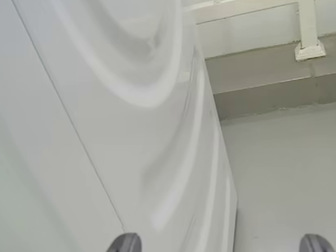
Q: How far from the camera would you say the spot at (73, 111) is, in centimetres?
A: about 24.3cm
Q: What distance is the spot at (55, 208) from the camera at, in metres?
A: about 0.213m
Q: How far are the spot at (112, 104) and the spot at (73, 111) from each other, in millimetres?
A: about 53mm
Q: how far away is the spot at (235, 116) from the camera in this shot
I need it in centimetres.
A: about 105.8cm
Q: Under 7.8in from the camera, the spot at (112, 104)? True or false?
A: false
